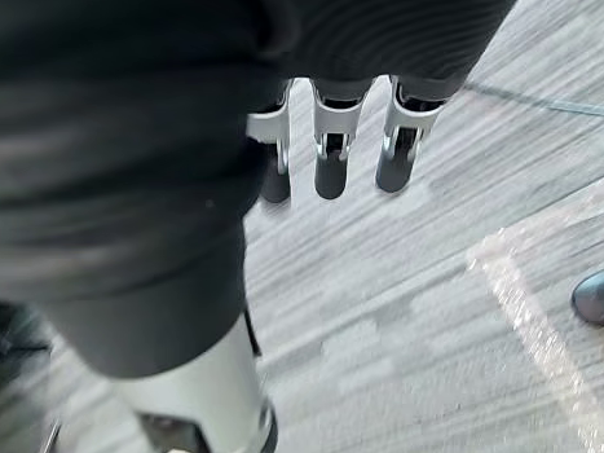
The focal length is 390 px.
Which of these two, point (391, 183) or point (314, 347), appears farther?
point (314, 347)

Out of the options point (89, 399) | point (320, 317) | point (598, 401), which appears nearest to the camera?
point (598, 401)

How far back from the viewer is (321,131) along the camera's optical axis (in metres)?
0.153

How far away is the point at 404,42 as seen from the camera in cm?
6.9

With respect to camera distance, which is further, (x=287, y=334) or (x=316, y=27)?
(x=287, y=334)

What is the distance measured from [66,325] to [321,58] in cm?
6.3

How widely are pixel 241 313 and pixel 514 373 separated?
564 millimetres

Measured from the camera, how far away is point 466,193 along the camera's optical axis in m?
0.563

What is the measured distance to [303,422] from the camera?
27.48 inches

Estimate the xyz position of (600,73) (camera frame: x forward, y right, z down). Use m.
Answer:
(0.479, 0.379, -0.194)

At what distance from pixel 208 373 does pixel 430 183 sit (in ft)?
1.864

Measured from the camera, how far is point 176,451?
8.8 cm

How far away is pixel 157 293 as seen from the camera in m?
0.064

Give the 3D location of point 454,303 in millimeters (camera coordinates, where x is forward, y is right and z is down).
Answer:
(567, 221, 112)

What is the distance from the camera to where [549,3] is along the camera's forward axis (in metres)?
0.511

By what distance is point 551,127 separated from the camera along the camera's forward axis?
50.7 centimetres

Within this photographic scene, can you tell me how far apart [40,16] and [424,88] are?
3.84 inches

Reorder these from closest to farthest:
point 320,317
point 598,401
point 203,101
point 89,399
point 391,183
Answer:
point 203,101, point 391,183, point 598,401, point 320,317, point 89,399

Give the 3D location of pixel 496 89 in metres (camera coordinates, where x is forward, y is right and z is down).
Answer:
(0.545, 0.277, -0.195)

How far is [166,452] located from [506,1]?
11.3 centimetres

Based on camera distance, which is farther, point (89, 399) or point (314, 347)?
point (89, 399)

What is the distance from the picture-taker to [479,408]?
54.6 centimetres

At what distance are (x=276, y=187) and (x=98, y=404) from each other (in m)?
1.115
